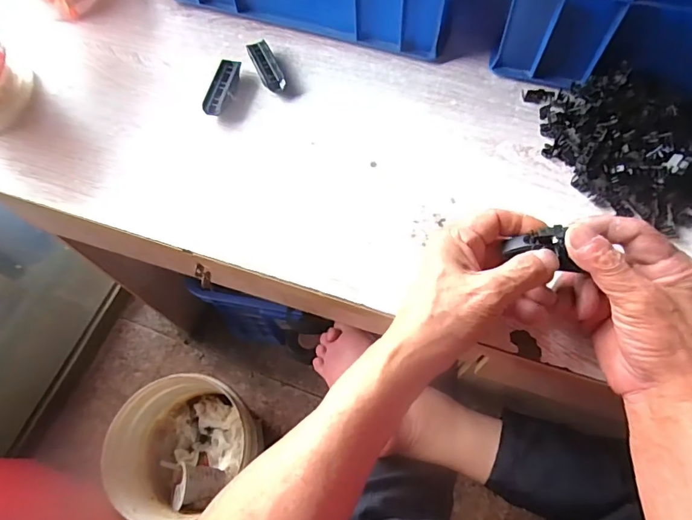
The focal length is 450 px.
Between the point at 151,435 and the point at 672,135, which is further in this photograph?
the point at 151,435

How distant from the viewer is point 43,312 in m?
1.204

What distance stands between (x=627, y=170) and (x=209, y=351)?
1.009 m

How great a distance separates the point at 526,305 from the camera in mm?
334

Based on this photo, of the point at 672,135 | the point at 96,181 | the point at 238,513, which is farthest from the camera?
the point at 96,181

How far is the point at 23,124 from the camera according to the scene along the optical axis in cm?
47.1

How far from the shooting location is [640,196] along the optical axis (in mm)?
400

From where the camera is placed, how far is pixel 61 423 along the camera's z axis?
1.082 meters

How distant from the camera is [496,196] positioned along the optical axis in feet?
1.352

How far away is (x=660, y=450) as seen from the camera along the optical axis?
28.2 centimetres

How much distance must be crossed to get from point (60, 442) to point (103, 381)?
15.9cm

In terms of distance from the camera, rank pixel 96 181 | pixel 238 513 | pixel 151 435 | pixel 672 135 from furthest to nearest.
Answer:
pixel 151 435 → pixel 96 181 → pixel 672 135 → pixel 238 513

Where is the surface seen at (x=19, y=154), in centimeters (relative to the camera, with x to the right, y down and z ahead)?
(-33.0, -10.6, 45.6)

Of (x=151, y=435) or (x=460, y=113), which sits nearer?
(x=460, y=113)

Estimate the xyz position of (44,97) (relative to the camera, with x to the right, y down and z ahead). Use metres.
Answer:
(-0.323, -0.174, 0.485)

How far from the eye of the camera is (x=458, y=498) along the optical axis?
0.978m

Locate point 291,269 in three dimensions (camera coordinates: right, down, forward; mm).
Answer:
(-47, 8, 396)

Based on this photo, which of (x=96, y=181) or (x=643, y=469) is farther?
(x=96, y=181)

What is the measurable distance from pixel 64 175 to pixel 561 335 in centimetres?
47.5

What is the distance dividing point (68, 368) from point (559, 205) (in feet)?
3.810

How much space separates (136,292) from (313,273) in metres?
0.631

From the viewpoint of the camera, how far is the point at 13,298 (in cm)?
112.6

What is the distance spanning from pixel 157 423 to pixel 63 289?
0.519 m
